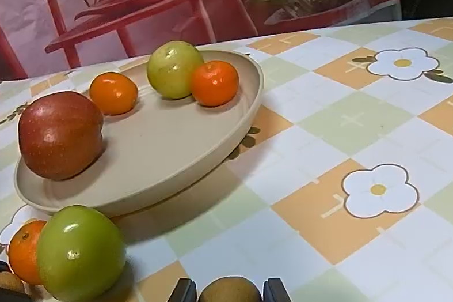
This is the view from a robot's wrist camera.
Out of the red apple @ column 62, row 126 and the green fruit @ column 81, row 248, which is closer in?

green fruit

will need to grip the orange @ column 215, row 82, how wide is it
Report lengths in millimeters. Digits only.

36

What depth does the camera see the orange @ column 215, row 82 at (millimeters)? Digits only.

309

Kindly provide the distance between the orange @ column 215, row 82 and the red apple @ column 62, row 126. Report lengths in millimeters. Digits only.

115

